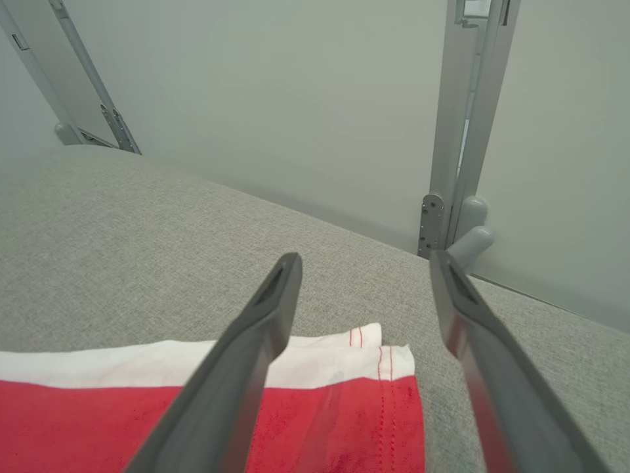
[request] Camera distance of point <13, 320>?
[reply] around 23.9 cm
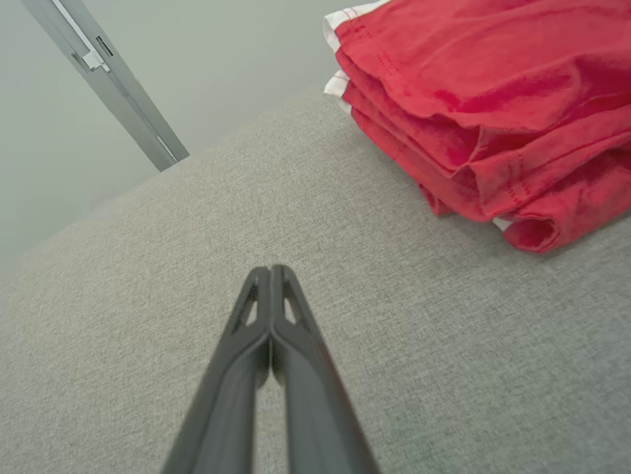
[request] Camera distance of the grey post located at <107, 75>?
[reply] around 61.3 cm
